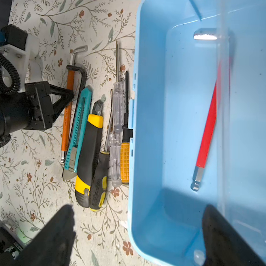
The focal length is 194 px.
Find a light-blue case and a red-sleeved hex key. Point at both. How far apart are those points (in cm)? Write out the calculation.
Light-blue case: pixel (149, 116), depth ≈ 23.5 cm
Red-sleeved hex key: pixel (206, 128), depth ≈ 23.2 cm
Offset in the image plane ≈ 6.9 cm
Depth offset = 23.5 − 23.2 = 0.3 cm
Distance = √(offset in the image plane² + depth offset²) = √(6.9² + 0.3²) = 6.9 cm
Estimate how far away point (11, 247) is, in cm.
42.1
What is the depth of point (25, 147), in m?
0.457
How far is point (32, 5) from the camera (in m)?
0.512
